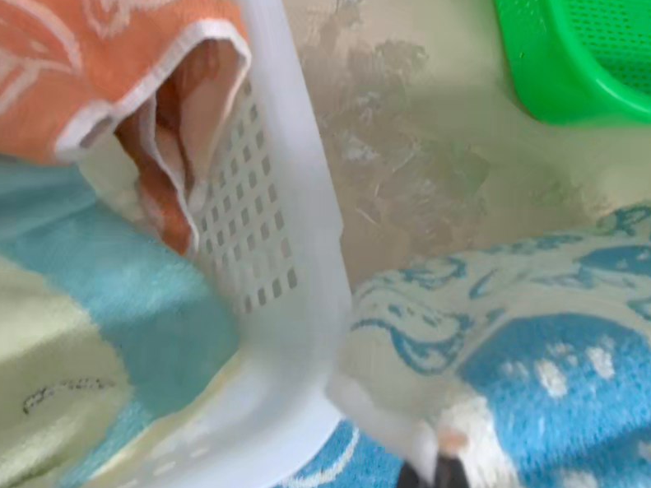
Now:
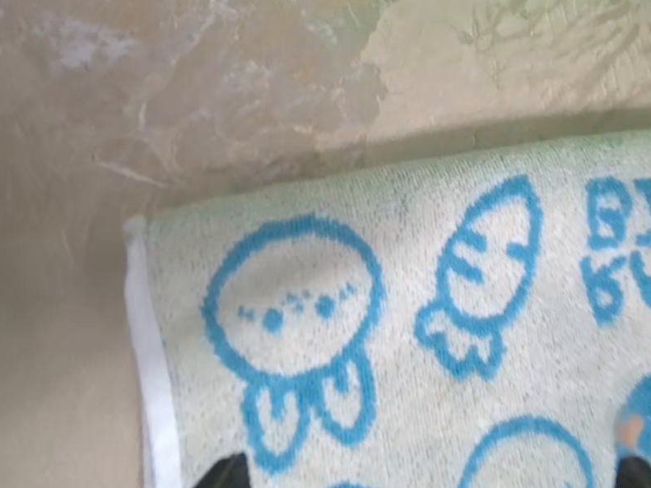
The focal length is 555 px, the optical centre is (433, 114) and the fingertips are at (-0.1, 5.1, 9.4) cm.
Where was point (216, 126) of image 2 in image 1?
[408, 206]
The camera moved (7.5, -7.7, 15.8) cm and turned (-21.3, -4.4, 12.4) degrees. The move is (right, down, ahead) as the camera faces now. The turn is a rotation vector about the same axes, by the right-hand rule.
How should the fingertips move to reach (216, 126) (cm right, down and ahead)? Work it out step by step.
Match in image 1: (408, 206)
Lens distortion: small
Corrected for the turn = (408, 206) rotated by (21.3, 4.4, -12.4) degrees = (449, -3)
Shift in x = 449 - 216 = 233 px
Pixels from centre = 449 - 433 = 16 px
Depth = (focal length × move right - pixels from centre × move ahead) / shift = (555 × 7.5 - 16 × 15.8) / 233 = (4162.5 - 252.8) / 233 = 3909.7 / 233 = 16.8 cm
Right of the camera = (x - centre x) × depth / focal length = (216 - 433) × 16.8 / 555 = -6.6 cm
Down from the camera = (y - centre y) × depth / focal length = (126 - 114) × 16.8 / 555 = 0.4 cm
Offset = (right, down, depth) - fingertips = (-6.6, 0.4, 16.8) - (-0.1, 5.1, 9.4) = (-6.5, -4.7, 7.4) cm
Would the fingertips close on that exact spot? no
